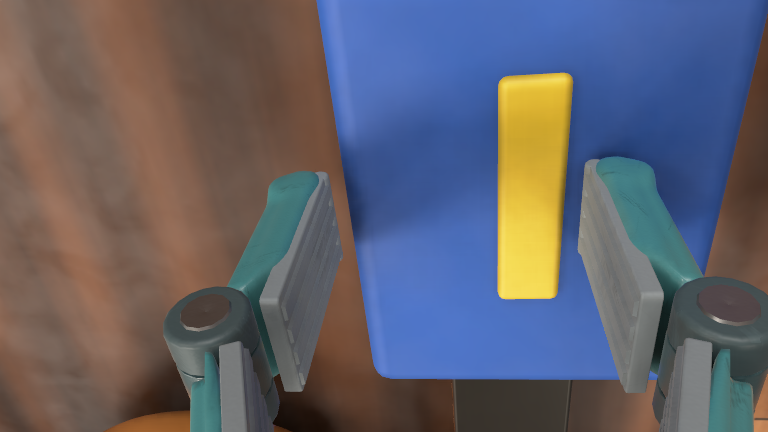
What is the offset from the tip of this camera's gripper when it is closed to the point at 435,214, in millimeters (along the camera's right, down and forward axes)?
(-3, -6, 13)

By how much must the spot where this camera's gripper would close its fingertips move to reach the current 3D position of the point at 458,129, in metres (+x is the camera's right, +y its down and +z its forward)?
(0.001, -0.024, 0.000)

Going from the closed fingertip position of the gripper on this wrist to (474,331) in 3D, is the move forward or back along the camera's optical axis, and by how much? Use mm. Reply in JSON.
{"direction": "forward", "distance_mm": 33}

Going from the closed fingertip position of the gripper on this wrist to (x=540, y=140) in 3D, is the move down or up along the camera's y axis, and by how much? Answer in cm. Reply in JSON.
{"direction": "up", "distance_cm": 2.1}

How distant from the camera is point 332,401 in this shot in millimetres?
296

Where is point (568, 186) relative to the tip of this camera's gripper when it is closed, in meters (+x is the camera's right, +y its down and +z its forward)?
(0.026, -0.012, 0.005)

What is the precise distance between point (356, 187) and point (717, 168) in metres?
0.08

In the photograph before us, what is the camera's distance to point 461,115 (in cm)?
13.3

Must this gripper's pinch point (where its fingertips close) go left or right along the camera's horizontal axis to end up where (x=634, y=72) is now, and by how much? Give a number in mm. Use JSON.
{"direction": "right", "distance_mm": 34}

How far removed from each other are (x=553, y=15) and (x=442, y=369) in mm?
102

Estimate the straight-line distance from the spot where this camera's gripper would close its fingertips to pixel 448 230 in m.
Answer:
0.01

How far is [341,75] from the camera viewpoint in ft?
0.43

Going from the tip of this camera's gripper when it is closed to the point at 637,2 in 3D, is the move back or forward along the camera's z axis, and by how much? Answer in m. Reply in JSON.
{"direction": "back", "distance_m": 0.018}

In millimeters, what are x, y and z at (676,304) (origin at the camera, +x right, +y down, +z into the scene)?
(45, 14, 95)

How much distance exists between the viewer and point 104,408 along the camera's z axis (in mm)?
315

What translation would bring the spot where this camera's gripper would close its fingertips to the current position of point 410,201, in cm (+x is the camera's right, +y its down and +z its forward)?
(-0.9, -0.9, 1.2)

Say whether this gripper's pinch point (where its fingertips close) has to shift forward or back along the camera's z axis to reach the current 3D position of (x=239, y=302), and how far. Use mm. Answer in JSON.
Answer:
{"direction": "back", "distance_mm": 29}

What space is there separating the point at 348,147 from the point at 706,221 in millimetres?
84

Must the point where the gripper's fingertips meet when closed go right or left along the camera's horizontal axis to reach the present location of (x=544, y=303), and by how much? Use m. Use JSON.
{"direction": "right", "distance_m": 0.026}

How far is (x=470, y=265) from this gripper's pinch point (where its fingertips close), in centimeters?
2.3
